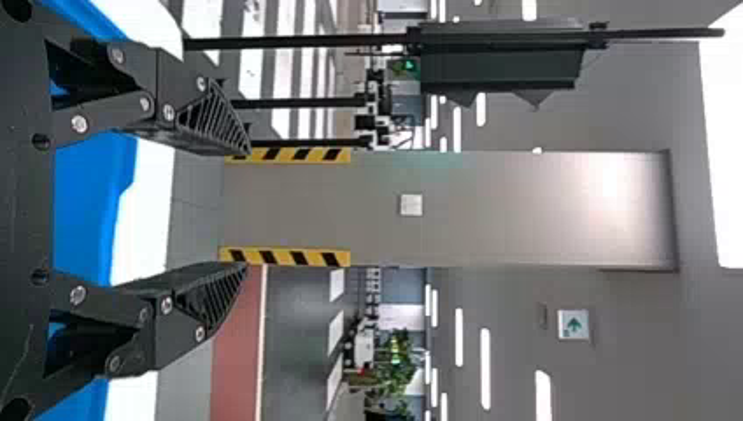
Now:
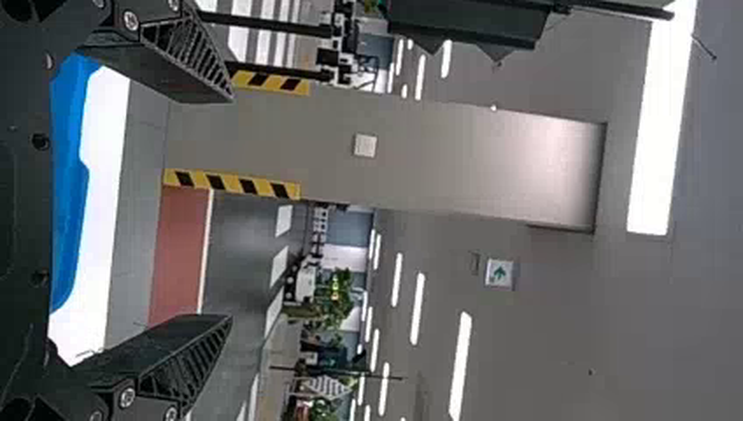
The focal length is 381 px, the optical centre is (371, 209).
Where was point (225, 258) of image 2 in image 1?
[281, 330]
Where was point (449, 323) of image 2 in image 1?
[524, 384]
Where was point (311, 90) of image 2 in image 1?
[351, 157]
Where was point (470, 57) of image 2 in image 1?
[505, 105]
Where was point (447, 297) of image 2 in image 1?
[518, 354]
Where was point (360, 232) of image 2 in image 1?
[414, 288]
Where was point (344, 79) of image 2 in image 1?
[383, 140]
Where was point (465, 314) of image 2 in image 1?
[540, 373]
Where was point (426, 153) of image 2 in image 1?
[475, 205]
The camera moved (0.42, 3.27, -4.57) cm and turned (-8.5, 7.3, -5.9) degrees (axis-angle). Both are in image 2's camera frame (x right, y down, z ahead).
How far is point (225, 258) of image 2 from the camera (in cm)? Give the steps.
Same point in image 1: (281, 330)
Lens distortion: small
Corrected for the turn = (281, 330) rotated by (8.5, -7.3, 5.9) degrees = (223, 261)
Parallax in y = 261 - 258 = 3 px, too small to triangulate
Estimated depth ≈ 380.3 cm
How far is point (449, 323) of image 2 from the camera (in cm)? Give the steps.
Same point in image 1: (524, 384)
Lens distortion: small
Corrected for the turn = (524, 384) rotated by (8.5, -7.3, 5.9) degrees = (449, 325)
Parallax in y = 325 - 323 = 2 px, too small to triangulate
Estimated depth ≈ 504.5 cm
